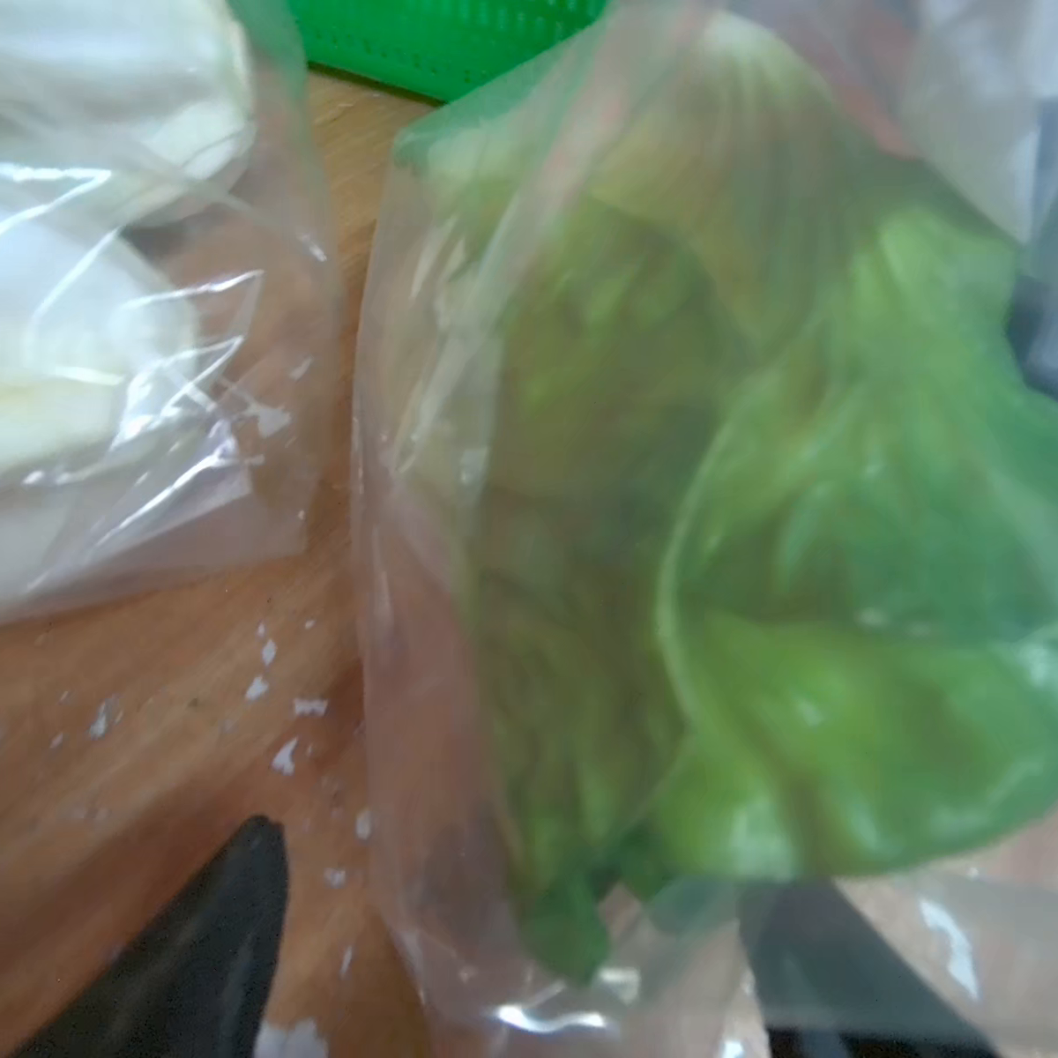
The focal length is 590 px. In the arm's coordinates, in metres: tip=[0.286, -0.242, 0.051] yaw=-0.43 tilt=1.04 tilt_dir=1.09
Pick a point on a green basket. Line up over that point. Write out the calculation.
Green basket: pixel (428, 46)
Going straight down, the gripper lands at: (501, 863)
Error right in the picture: about -0.037 m
Error up in the picture: about 0.270 m
Picture right, in the arm's axes = (cos(yaw), sin(yaw)) = (cos(-0.43), sin(-0.43)) = (0.909, -0.417)
Picture up, in the arm's axes = (-sin(yaw), cos(yaw)) = (0.417, 0.909)
Move = error right * picture right + error up * picture up = -0.037 * (0.909, -0.417) + 0.270 * (0.417, 0.909) = (0.079, 0.261) m
Target = tip + move = (0.286, -0.242) + (0.079, 0.261) = (0.365, 0.019) m
Distance to move = sqrt(0.079^2 + 0.261^2) = 0.273 m
Already lined up (within 0.02 m)? 0.273 >= 0.02, so no
